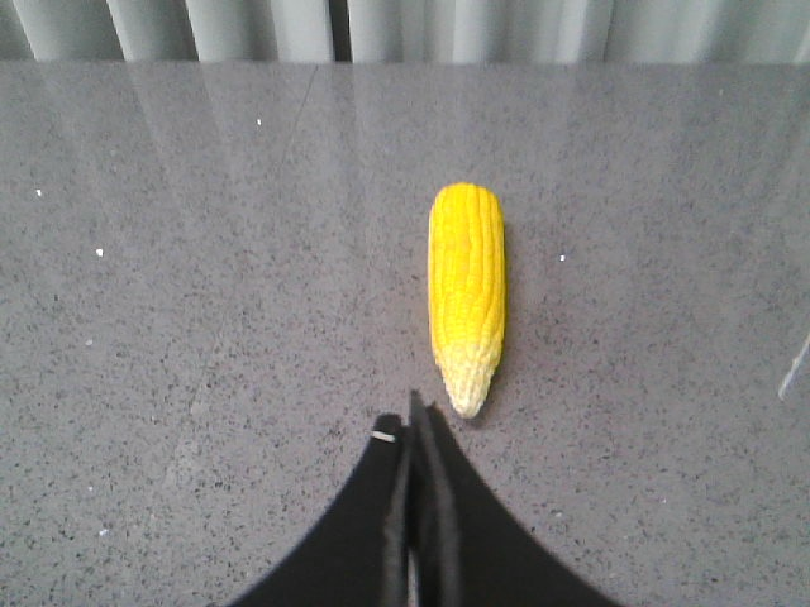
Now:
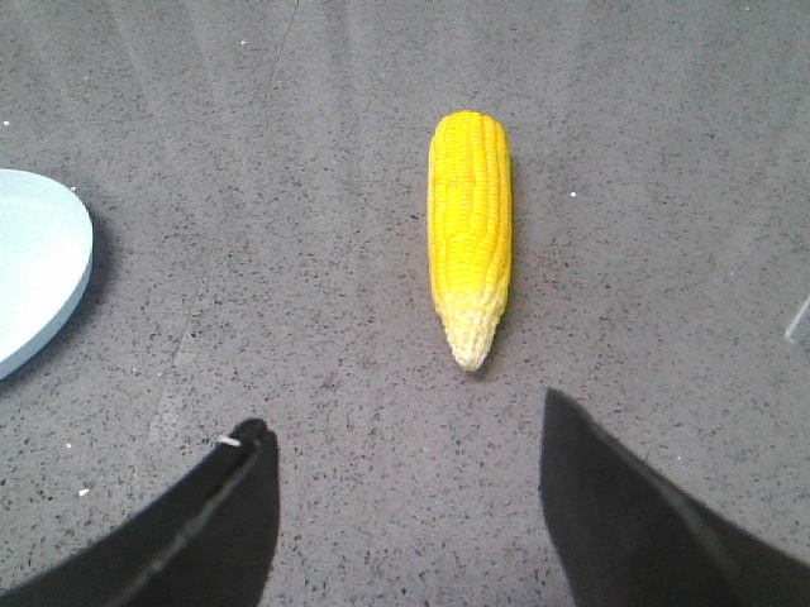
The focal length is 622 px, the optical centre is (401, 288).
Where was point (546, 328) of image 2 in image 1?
[538, 379]
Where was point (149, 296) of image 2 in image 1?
[169, 350]
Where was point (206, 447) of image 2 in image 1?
[221, 490]
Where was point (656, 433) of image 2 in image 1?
[643, 477]
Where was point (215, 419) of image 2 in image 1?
[228, 464]
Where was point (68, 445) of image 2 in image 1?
[90, 488]
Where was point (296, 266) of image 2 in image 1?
[306, 322]
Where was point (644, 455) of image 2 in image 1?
[632, 498]
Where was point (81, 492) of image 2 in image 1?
[101, 532]
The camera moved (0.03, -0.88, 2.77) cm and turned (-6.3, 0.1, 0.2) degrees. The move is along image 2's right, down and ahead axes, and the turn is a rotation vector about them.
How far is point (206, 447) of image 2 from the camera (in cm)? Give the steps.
Match in image 1: (221, 490)
Lens distortion: small
Corrected for the turn = (221, 490) rotated by (6.3, -0.1, -0.2) degrees = (226, 417)
Parallax in y = 417 - 447 = -30 px
Pixels from centre = 417 - 288 = 129 px
Depth = (focal length × move down - pixels from centre × move ahead) / parallax = (622 × (-0.88) - 129 × 2.77) / (-30) = (-547.36 - 357.33) / (-30) = -904.69 / (-30) = 30.2 cm
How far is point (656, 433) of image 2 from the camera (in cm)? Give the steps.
Match in image 1: (643, 477)
Lens distortion: small
Corrected for the turn = (643, 477) rotated by (6.3, -0.1, -0.2) degrees = (636, 404)
Parallax in y = 404 - 433 = -29 px
Pixels from centre = 404 - 288 = 116 px
Depth = (focal length × move down - pixels from centre × move ahead) / parallax = (622 × (-0.88) - 116 × 2.77) / (-29) = (-547.36 - 321.32) / (-29) = -868.68 / (-29) = 30.0 cm
